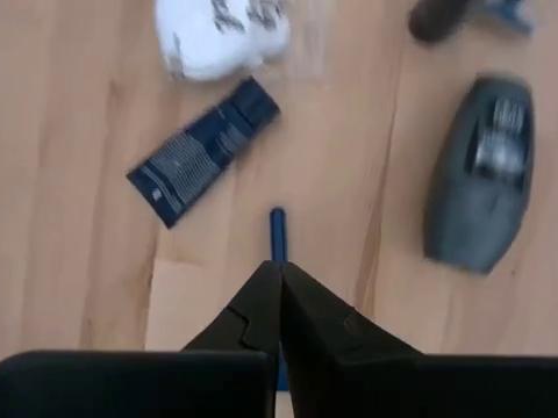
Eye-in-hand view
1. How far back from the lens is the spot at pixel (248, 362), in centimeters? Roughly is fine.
4 cm
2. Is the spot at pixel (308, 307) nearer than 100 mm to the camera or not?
yep
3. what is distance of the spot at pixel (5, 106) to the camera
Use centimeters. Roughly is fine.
24 cm
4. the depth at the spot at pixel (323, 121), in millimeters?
235 mm
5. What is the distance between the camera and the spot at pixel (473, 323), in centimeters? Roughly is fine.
23 cm
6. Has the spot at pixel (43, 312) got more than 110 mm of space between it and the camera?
yep
